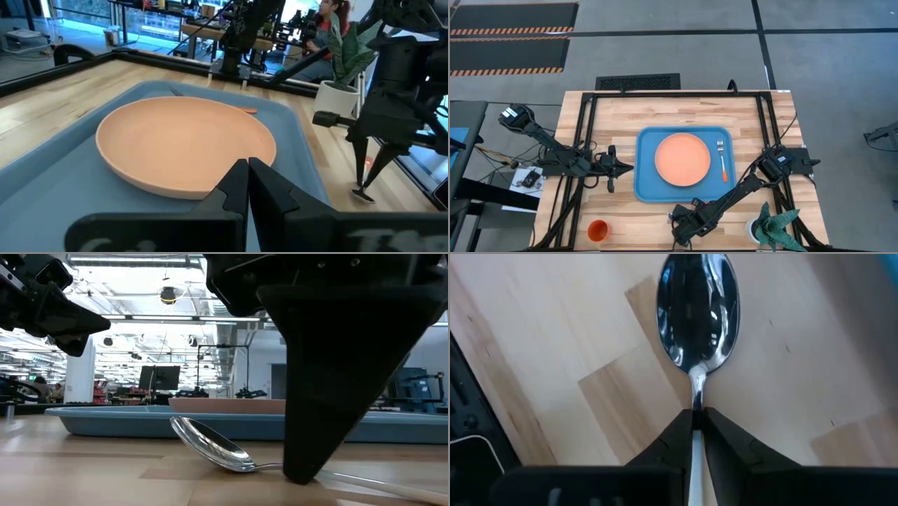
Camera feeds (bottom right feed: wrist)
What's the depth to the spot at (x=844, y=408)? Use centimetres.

around 9.6 cm

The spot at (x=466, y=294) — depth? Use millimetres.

around 112 mm

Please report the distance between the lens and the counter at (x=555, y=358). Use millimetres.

around 111 mm

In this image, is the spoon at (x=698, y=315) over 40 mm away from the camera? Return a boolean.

true

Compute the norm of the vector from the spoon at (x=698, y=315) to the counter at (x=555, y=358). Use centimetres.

around 7.1 cm

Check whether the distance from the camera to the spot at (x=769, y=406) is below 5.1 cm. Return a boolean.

false

